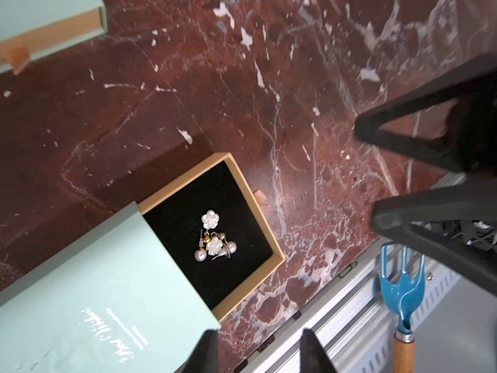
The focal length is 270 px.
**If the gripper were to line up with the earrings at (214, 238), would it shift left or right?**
left

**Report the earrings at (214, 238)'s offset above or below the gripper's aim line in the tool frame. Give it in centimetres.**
down: 2.4

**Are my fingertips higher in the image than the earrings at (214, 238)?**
no

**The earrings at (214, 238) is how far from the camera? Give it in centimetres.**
18.6

